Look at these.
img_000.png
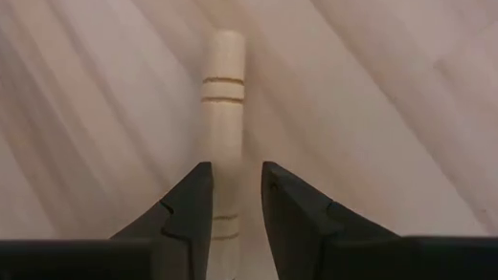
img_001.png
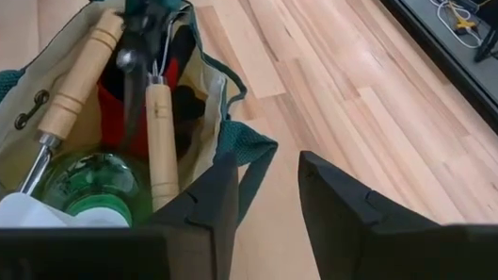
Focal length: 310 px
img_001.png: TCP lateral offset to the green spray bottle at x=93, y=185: left 9 centimetres
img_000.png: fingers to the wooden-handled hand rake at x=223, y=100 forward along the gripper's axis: 1 centimetre
